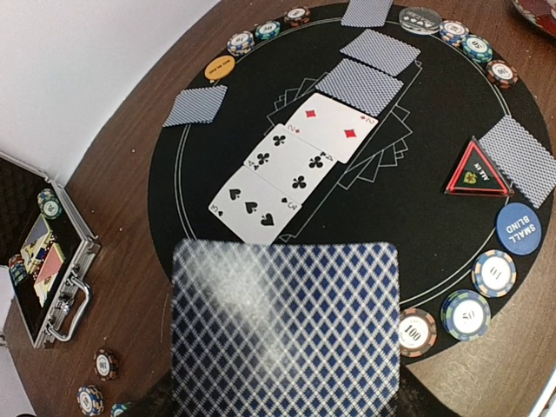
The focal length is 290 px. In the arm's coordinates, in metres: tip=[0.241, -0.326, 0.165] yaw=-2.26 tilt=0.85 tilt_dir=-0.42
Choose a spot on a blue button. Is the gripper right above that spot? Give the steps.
Blue button: at (518, 225)
Going straight down, the gripper lands at: (288, 369)
Offset right in the picture ~ 0.170 m
Offset up in the picture ~ 0.086 m
Picture right, in the arm's axes = (cos(yaw), sin(yaw)) = (cos(-2.26), sin(-2.26)) = (-0.636, -0.772)
Picture up, in the arm's axes = (-sin(yaw), cos(yaw)) = (0.772, -0.636)
Move = offset right * picture right + offset up * picture up = 0.170 * (-0.636, -0.772) + 0.086 * (0.772, -0.636) = (-0.042, -0.186) m
Target = tip + move = (0.241, -0.326) + (-0.042, -0.186) = (0.199, -0.512) m
Length of the move = sqrt((-0.042)**2 + (-0.186)**2) = 0.191 m
Lined up (within 0.02 m)? 0.191 >= 0.02, so no
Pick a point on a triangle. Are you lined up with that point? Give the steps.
Triangle: at (475, 177)
Going straight down, the gripper lands at: (288, 369)
Offset right in the picture ~ 0.138 m
Offset up in the picture ~ 0.136 m
Picture right, in the arm's axes = (cos(yaw), sin(yaw)) = (cos(-2.26), sin(-2.26)) = (-0.636, -0.772)
Picture up, in the arm's axes = (-sin(yaw), cos(yaw)) = (0.772, -0.636)
Move = offset right * picture right + offset up * picture up = 0.138 * (-0.636, -0.772) + 0.136 * (0.772, -0.636) = (0.017, -0.193) m
Target = tip + move = (0.241, -0.326) + (0.017, -0.193) = (0.258, -0.519) m
Length of the move = sqrt(0.017**2 + (-0.193)**2) = 0.194 m
Lined up (within 0.02 m)? 0.194 >= 0.02, so no
